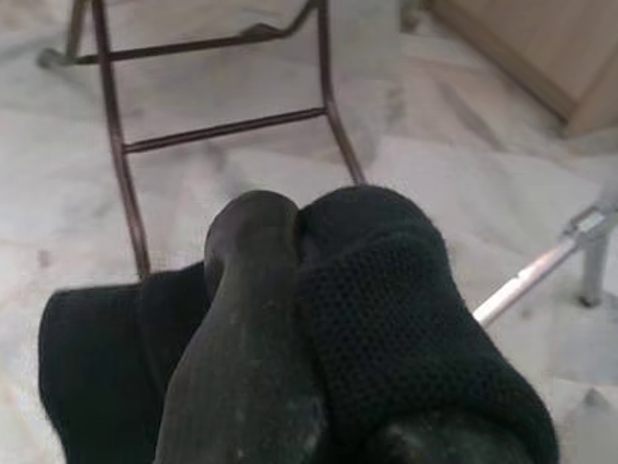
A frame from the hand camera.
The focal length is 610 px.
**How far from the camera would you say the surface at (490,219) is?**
111.9 cm

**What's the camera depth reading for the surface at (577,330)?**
101.4 cm

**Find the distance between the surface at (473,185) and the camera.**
116.9 cm

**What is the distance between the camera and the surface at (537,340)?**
98.3 cm

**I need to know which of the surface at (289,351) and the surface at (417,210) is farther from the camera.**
the surface at (417,210)

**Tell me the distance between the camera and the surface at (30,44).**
115.8 cm

